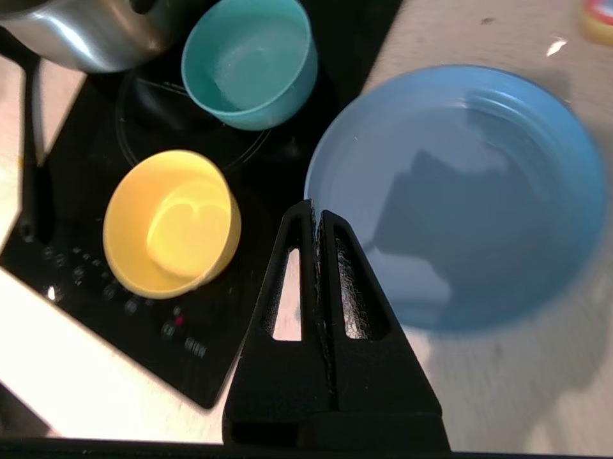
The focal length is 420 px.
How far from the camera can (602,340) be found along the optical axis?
281mm

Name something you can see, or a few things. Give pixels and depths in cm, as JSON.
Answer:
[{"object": "plate", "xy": [456, 197], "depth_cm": 31.8}, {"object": "yellow bowl", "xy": [172, 224], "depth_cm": 36.7}]

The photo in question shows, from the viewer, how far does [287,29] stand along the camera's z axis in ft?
1.164

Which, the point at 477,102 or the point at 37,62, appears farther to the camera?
the point at 37,62

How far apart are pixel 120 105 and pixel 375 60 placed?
0.258 m

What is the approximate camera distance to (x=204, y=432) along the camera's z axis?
13.15 inches

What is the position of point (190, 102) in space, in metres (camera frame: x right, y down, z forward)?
(-0.112, -0.122, 0.393)

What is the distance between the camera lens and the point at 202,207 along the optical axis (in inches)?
14.25

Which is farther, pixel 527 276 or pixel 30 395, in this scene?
pixel 30 395

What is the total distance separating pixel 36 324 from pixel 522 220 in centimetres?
44.6

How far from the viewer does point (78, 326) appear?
0.383 meters

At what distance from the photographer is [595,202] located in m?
0.285

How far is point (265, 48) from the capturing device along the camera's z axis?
14.30 inches

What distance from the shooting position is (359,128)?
33.2 centimetres

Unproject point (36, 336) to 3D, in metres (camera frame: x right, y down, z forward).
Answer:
(-0.272, 0.108, 0.392)

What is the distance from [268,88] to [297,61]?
0.109 ft

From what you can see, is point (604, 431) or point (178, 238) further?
point (178, 238)

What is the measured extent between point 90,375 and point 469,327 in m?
0.329
